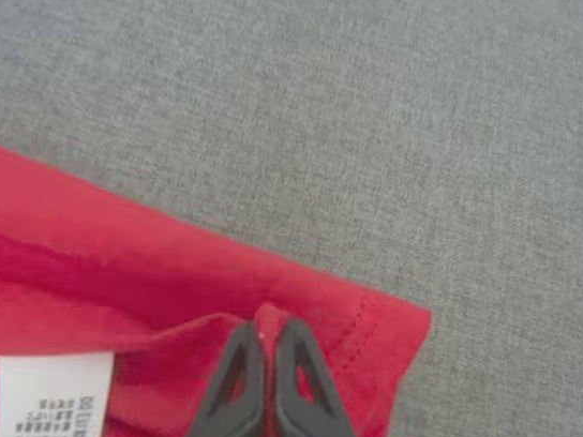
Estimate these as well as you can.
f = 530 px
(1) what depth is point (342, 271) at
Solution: approx. 140 millimetres
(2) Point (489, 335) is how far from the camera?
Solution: approx. 141 millimetres
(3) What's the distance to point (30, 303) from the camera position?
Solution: approx. 119 millimetres
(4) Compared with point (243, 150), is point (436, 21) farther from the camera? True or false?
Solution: true
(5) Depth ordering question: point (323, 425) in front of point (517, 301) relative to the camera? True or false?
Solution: true
